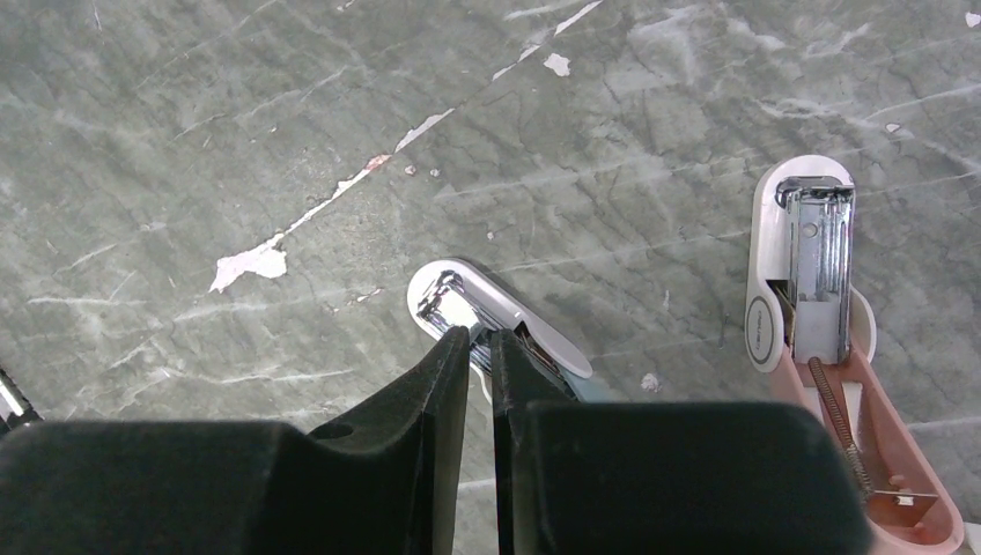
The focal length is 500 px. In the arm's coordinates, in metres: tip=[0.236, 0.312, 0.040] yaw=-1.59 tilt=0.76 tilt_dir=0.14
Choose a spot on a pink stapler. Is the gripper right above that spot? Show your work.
Pink stapler: pixel (809, 312)
Spot straight below the gripper: (492, 322)
Offset right in the picture ≈ 0.096 m
Offset up in the picture ≈ 0.008 m
Picture right, in the arm's axes = (cos(yaw), sin(yaw)) = (cos(-1.59), sin(-1.59)) = (-0.019, -1.000)
Picture up, in the arm's axes = (-sin(yaw), cos(yaw)) = (1.000, -0.019)
Move = offset right * picture right + offset up * picture up = 0.096 * (-0.019, -1.000) + 0.008 * (1.000, -0.019) = (0.006, -0.096) m
Goal = tip + move = (0.236, 0.312) + (0.006, -0.096) = (0.242, 0.216) m
Length of the move = sqrt(0.006^2 + (-0.096)^2) = 0.096 m
Lined up (within 0.02 m)? 0.096 >= 0.02, so no
